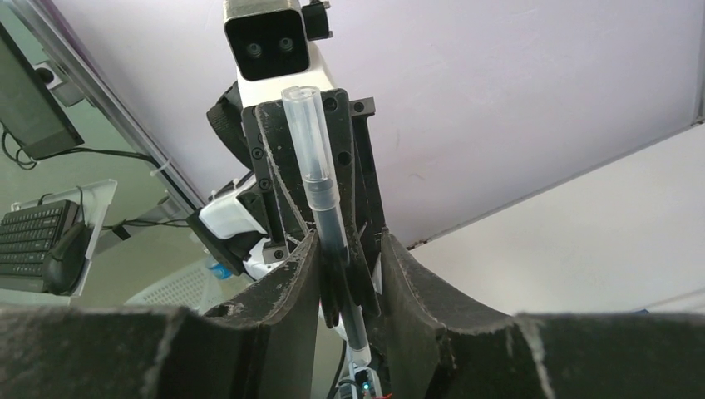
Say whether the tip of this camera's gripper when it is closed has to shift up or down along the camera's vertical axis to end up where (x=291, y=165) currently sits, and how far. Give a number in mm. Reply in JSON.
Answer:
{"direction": "up", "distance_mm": 34}

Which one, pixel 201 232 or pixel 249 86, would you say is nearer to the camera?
pixel 249 86

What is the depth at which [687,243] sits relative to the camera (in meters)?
0.526

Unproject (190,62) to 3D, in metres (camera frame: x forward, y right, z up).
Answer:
(0.577, -0.267, 0.222)

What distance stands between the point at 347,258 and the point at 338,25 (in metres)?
0.545

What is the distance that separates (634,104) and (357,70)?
57.5 centimetres

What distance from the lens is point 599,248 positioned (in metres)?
0.579

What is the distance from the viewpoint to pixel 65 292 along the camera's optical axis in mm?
489

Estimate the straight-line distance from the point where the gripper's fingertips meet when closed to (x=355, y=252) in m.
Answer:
0.005

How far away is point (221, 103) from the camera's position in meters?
0.274

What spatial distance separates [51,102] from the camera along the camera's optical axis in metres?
0.427

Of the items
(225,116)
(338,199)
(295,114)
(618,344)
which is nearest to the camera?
(618,344)

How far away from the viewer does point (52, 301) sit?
50.2cm

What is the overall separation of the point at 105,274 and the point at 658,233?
1.060 m

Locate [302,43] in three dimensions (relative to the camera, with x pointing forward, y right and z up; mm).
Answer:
(206, -31, 90)

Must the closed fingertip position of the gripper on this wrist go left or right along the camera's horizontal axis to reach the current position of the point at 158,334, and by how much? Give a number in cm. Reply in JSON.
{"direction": "left", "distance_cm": 1.6}

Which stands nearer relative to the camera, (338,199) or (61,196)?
(338,199)

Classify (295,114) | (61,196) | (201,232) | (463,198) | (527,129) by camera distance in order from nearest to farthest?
1. (295,114)
2. (201,232)
3. (61,196)
4. (527,129)
5. (463,198)

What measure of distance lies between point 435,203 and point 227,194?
1.546 ft

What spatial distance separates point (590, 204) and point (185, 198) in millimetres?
755

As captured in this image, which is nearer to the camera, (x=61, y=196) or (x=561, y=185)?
(x=61, y=196)

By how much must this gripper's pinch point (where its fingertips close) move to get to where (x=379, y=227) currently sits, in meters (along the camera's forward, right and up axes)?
(0.069, 0.016, 0.000)

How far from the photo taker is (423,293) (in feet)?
0.282

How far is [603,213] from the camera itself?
630 millimetres

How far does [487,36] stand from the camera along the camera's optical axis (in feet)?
2.052

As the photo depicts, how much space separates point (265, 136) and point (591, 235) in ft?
2.030

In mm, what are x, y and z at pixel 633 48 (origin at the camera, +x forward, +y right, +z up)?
(666, 522, 284)
